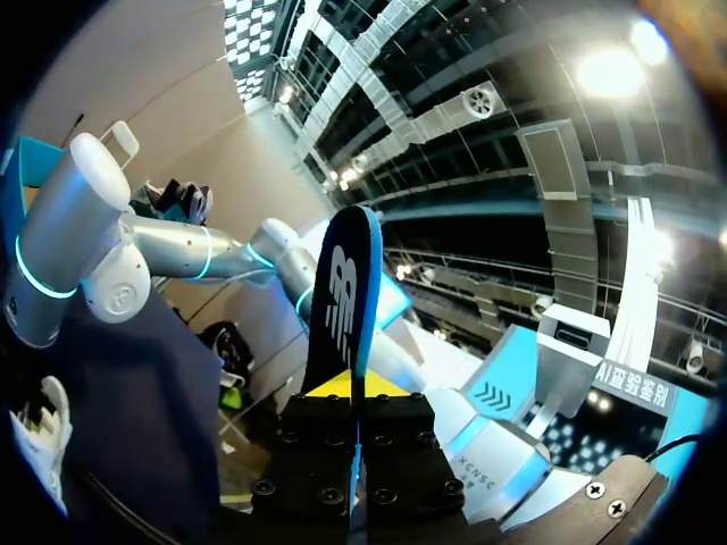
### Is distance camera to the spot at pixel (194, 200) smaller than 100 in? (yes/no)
yes

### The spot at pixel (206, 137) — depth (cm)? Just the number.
177.9

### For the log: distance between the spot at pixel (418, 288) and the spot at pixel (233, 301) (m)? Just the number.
6.479

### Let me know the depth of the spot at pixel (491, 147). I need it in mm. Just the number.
3356

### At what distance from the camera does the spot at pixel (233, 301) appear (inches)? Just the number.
77.5

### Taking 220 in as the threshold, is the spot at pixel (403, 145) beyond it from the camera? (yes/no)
no

